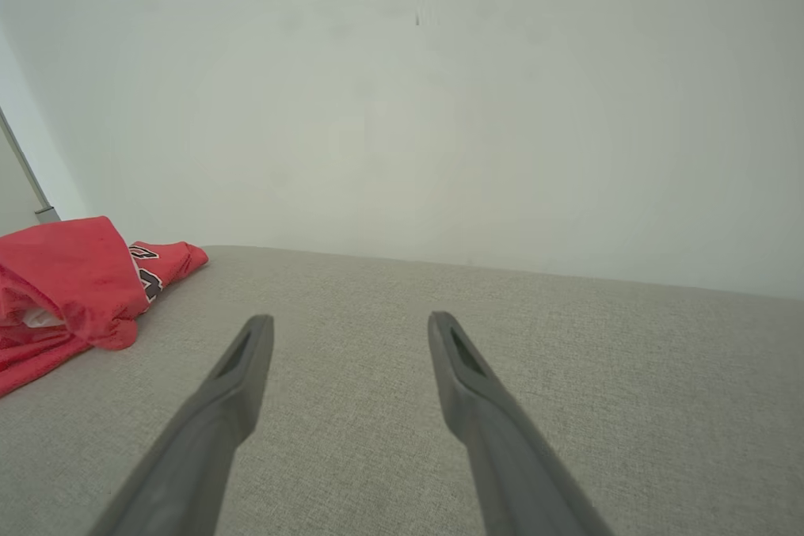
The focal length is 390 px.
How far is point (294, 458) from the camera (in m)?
0.22
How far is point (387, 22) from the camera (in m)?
0.47
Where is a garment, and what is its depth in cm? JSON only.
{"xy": [40, 293], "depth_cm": 31.9}
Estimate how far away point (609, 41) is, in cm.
38.1
